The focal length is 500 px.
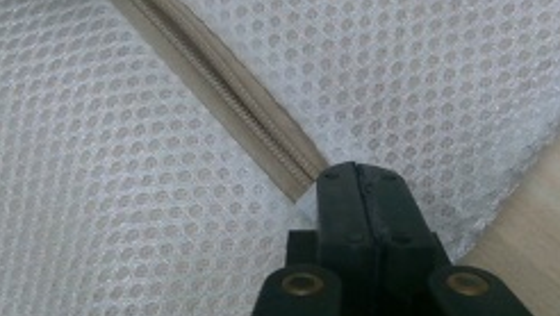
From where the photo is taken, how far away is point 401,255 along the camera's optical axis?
0.07 m

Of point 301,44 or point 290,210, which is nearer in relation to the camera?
point 290,210

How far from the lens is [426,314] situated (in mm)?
68

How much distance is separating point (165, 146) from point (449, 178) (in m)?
0.07

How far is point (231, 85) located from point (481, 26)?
6.0 centimetres

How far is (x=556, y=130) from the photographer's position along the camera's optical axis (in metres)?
0.11

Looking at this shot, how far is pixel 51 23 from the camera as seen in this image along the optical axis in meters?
0.13

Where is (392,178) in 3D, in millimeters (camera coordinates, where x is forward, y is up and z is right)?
(90, -4, 21)

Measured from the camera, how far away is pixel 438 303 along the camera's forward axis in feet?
0.21

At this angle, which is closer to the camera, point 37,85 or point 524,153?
point 524,153

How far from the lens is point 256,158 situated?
0.12m

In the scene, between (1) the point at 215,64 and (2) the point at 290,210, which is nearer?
(2) the point at 290,210

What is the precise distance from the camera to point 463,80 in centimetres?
10.9

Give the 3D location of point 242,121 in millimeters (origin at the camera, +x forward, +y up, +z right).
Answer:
(119, 9, -9)

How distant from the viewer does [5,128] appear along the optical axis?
0.13 metres

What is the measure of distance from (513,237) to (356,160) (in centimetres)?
4.0

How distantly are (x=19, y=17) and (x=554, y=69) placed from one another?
0.437 ft

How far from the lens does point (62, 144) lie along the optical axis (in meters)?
0.12

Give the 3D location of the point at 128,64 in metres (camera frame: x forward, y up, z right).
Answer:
(0.126, 0.023, -0.037)

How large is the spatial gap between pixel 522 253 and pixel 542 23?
0.05 m

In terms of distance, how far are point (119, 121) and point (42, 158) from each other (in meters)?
0.02
